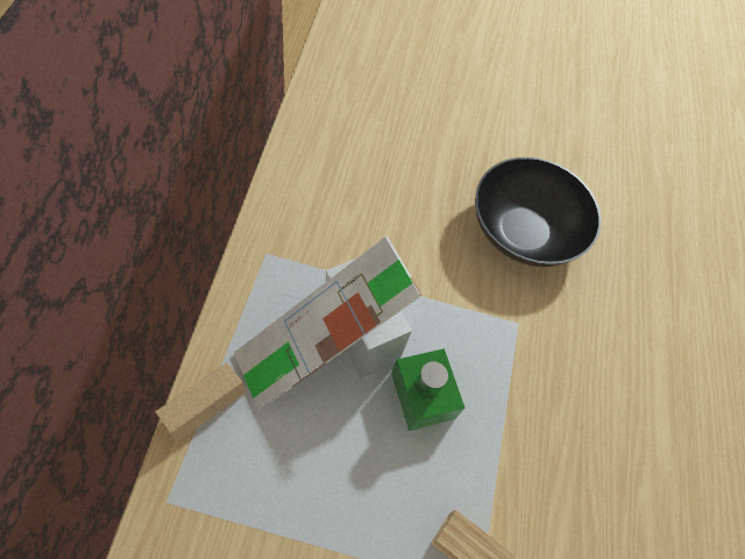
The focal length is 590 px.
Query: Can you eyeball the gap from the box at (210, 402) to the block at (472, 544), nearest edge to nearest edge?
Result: 0.253 metres
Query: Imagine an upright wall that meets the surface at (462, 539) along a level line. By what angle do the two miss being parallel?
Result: 90°
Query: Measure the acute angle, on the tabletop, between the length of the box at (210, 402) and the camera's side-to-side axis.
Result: 40°
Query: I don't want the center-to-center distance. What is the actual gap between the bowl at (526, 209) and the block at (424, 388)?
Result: 0.154 metres
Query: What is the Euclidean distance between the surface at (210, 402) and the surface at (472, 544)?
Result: 0.300 metres
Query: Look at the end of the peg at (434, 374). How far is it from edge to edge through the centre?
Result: 0.028 metres
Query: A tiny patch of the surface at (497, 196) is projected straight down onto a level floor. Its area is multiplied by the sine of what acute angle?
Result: 50°
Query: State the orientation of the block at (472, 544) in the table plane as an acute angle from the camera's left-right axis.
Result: 36°
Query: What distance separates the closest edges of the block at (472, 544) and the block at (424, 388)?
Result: 0.093 metres
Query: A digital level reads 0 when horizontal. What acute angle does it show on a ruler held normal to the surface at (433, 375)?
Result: 90°
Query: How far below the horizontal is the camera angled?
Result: 61°
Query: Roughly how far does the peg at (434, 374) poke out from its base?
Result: 0.037 metres
